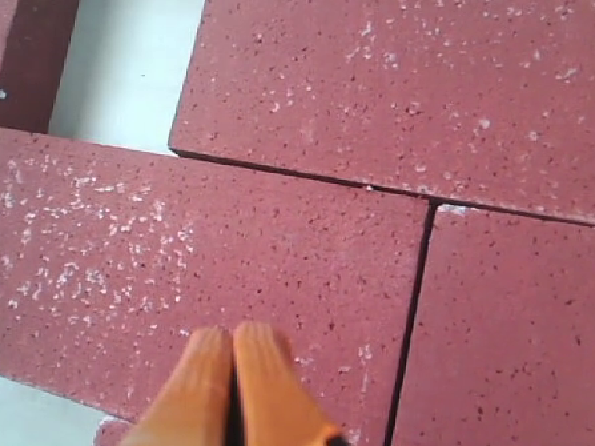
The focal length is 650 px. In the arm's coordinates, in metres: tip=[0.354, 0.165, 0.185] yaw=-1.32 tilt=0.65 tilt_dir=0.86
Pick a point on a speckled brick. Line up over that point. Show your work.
Speckled brick: pixel (149, 256)
Going straight down, the gripper lands at: (383, 341)
Offset right in the image ≈ -0.107 m
Offset up in the image ≈ 0.035 m
Image right, in the arm's axes = (cos(yaw), sin(yaw)) = (cos(-1.32), sin(-1.32)) = (0.248, -0.969)
Image up, in the arm's axes = (-sin(yaw), cos(yaw)) = (0.969, 0.248)
Move = offset right · image right + offset up · image up = -0.107 · (0.248, -0.969) + 0.035 · (0.969, 0.248) = (0.007, 0.112) m
Target = tip + move = (0.354, 0.165) + (0.007, 0.112) = (0.361, 0.277) m
Distance to move = √(0.007² + 0.112²) = 0.112 m
Lined up already (within 0.02 m)? 0.112 ≥ 0.02, so no
